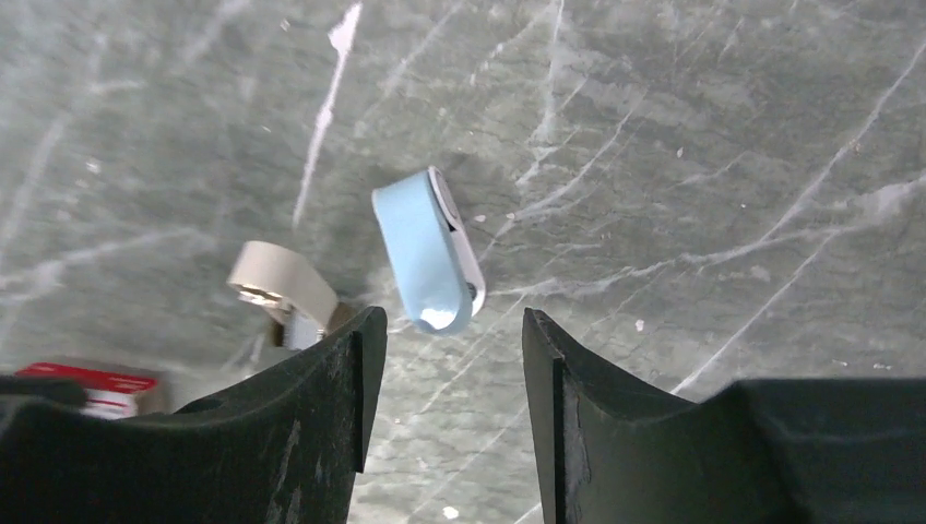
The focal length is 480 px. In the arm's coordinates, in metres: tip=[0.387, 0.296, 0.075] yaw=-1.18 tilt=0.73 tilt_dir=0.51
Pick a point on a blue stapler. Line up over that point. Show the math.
Blue stapler: at (432, 257)
Going straight down, the gripper lands at: (459, 307)
Error right in the picture ≈ -0.011 m
Error up in the picture ≈ 0.016 m
Picture right, in the arm's axes = (cos(yaw), sin(yaw)) = (cos(-1.18), sin(-1.18)) = (0.381, -0.925)
Picture up, in the arm's axes = (-sin(yaw), cos(yaw)) = (0.925, 0.381)
Move = error right · picture right + error up · picture up = -0.011 · (0.381, -0.925) + 0.016 · (0.925, 0.381) = (0.011, 0.016) m
Target = tip + move = (0.387, 0.296) + (0.011, 0.016) = (0.398, 0.312) m
Length of the move = √(0.011² + 0.016²) = 0.019 m
Lined up before moving (within 0.02 m)? 0.019 < 0.02, so yes
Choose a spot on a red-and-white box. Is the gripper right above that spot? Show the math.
Red-and-white box: at (123, 388)
Going straight down, the gripper lands at: (459, 307)
Error right in the picture ≈ -0.170 m
Error up in the picture ≈ -0.055 m
Picture right, in the arm's axes = (cos(yaw), sin(yaw)) = (cos(-1.18), sin(-1.18)) = (0.381, -0.925)
Picture up, in the arm's axes = (-sin(yaw), cos(yaw)) = (0.925, 0.381)
Move = error right · picture right + error up · picture up = -0.170 · (0.381, -0.925) + (-0.055) · (0.925, 0.381) = (-0.116, 0.136) m
Target = tip + move = (0.387, 0.296) + (-0.116, 0.136) = (0.271, 0.432) m
Length of the move = √((-0.116)² + 0.136²) = 0.179 m
Lined up (within 0.02 m)? 0.179 ≥ 0.02, so no
